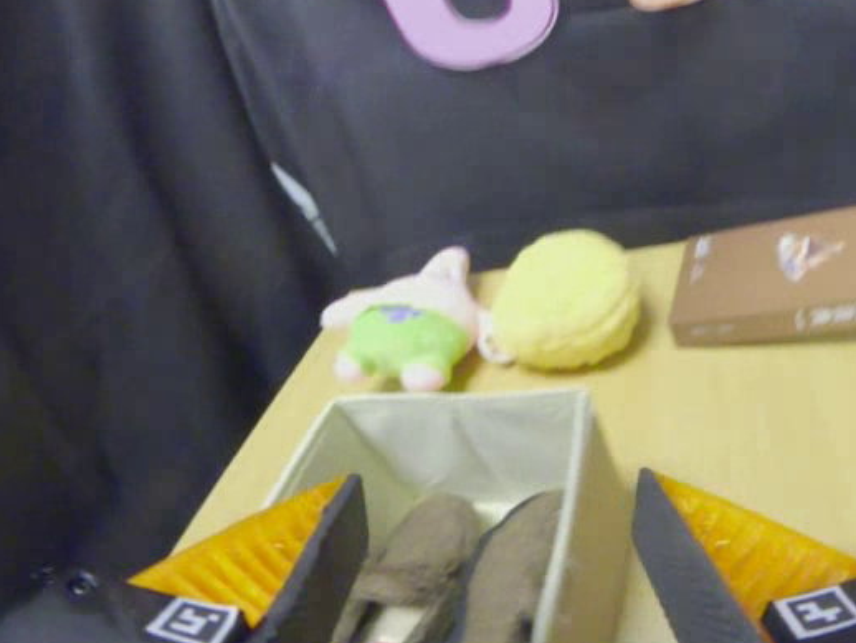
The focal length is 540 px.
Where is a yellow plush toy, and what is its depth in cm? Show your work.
Pixel: (562, 321)
Opposite edges: (498, 300), (640, 300)
Apparent size = 640 - 498 = 142 px
True size ≈ 15.1 cm
Depth = focal length * true size / apparent size = 540 * 15.1 / 142 = 57.4 cm
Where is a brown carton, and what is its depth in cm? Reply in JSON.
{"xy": [803, 276], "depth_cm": 51.5}
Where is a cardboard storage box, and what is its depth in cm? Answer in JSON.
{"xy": [488, 450], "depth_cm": 37.4}
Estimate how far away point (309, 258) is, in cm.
110.0
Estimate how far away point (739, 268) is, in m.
0.586
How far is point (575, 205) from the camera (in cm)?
97.0
